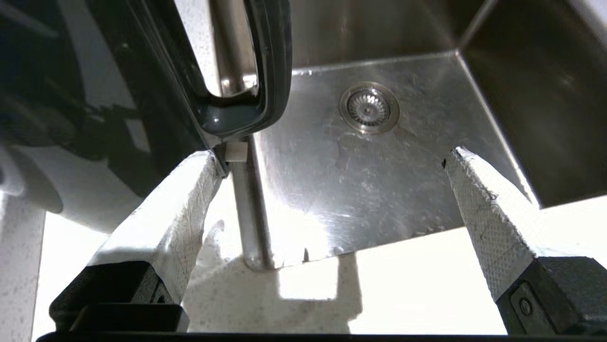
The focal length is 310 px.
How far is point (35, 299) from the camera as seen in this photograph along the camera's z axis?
0.23 m

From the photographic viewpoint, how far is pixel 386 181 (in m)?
0.54

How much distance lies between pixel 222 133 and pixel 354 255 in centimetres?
14.7

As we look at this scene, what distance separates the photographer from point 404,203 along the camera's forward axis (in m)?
0.52

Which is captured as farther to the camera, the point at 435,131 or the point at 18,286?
the point at 435,131

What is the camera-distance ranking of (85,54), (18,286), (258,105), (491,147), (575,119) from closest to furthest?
(85,54) → (258,105) → (18,286) → (575,119) → (491,147)

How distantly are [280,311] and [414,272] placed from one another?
11.5 cm

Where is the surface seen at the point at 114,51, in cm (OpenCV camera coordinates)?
(-7.4, -4.8, 12.0)

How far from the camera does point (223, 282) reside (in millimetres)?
242

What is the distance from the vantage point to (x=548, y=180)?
507mm

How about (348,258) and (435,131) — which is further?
(435,131)

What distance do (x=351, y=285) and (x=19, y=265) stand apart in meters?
0.25

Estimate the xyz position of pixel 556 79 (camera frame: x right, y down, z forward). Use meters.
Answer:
(0.387, -0.147, 0.472)

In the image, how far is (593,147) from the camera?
0.44 m

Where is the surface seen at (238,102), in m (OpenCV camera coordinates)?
(-0.041, -0.045, 0.193)

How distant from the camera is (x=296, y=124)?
1.830 feet

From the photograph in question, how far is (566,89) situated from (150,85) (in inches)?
22.34

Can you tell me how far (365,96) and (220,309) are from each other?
18.86 inches

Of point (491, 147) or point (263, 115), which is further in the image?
point (491, 147)

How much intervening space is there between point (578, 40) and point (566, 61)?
30 millimetres

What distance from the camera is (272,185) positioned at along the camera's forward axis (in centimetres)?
51.1

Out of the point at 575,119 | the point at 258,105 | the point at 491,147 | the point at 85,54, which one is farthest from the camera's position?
the point at 491,147

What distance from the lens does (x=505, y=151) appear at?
57.2 cm
